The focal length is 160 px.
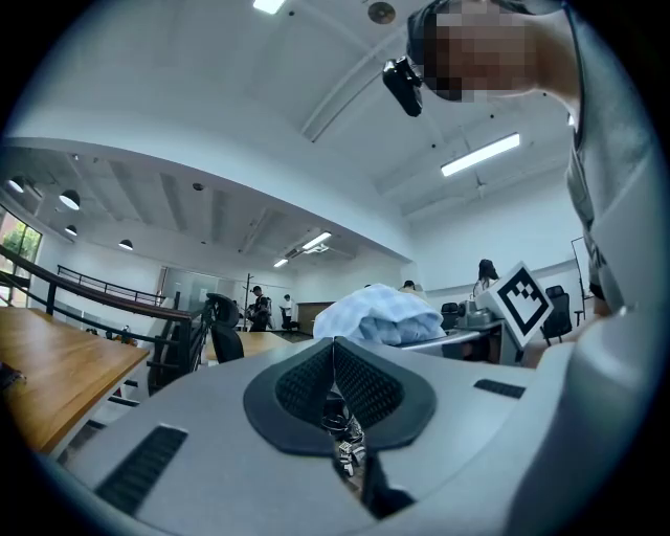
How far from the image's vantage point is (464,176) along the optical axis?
82.56 inches

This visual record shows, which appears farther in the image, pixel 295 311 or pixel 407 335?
pixel 295 311

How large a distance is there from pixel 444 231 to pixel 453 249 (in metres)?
0.432

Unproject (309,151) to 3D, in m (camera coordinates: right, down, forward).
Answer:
(-0.323, -1.551, 1.864)

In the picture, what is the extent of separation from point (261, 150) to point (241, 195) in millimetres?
588

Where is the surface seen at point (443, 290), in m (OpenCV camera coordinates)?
(2.218, 0.528, 2.756)

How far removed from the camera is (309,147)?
6.149 feet

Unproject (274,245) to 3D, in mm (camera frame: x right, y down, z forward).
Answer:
(-2152, -700, 5582)

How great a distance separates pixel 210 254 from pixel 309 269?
12.965 ft

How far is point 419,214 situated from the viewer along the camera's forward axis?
312.8cm

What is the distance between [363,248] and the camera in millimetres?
4470

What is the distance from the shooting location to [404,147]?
6.570ft

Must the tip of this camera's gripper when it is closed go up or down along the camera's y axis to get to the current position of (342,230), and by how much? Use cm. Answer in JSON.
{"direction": "up", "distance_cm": 49.6}

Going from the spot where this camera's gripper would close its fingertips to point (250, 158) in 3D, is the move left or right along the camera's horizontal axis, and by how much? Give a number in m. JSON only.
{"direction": "left", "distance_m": 0.846}

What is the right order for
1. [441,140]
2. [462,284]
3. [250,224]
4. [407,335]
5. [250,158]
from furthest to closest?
[250,224], [462,284], [441,140], [250,158], [407,335]

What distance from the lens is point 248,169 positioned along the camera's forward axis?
1281 millimetres

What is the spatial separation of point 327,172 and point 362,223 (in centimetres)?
88.7

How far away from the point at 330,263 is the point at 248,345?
4275mm

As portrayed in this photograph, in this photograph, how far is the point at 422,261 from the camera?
3105 millimetres

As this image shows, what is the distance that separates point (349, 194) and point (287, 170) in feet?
3.193

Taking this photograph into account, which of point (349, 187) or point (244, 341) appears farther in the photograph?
point (349, 187)

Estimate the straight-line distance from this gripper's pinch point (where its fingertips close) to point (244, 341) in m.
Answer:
1.684

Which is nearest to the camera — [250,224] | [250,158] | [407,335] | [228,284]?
[407,335]

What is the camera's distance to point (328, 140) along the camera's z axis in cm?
193.6

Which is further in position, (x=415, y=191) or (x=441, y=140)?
(x=415, y=191)

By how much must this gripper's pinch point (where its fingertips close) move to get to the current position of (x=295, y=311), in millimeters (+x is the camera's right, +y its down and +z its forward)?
(-1468, 1799, 5810)

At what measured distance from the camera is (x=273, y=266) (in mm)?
6194
